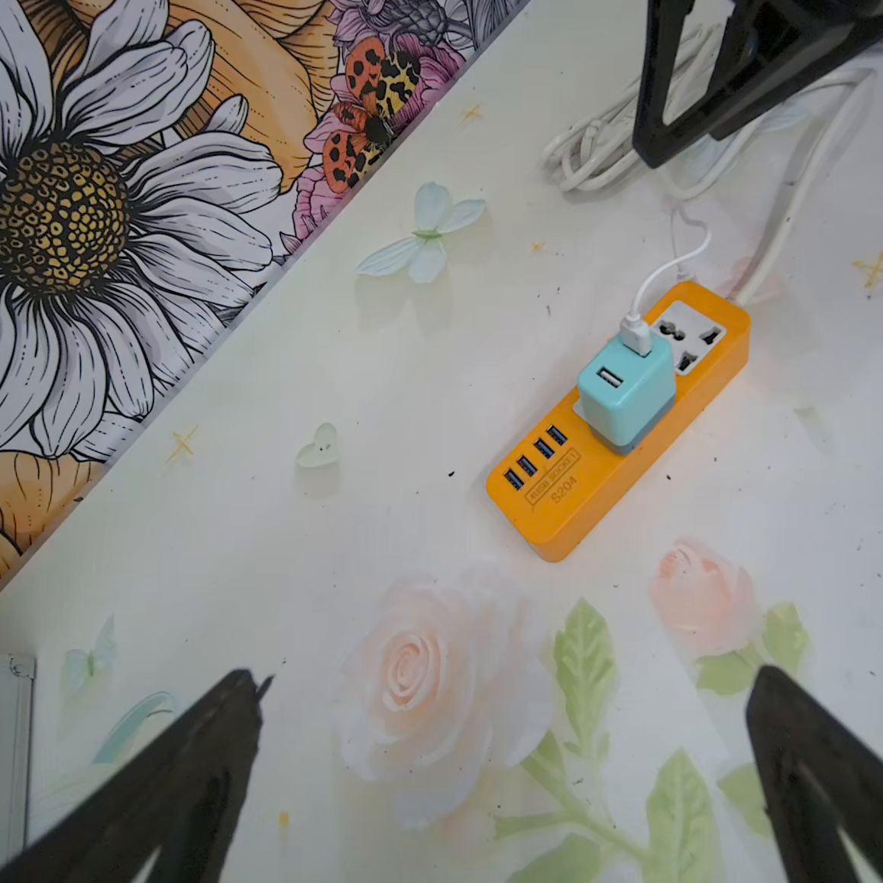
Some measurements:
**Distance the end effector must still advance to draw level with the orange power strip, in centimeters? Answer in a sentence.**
Ignoring sideways offset, the orange power strip is ahead of the fingertips along the gripper's pointing direction by 15.5 cm.

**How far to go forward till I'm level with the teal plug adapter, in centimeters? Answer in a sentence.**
Looking down the gripper's axis, the fingertips are behind the teal plug adapter by 13.7 cm.

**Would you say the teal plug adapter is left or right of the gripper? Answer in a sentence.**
The teal plug adapter lies to the gripper's right.

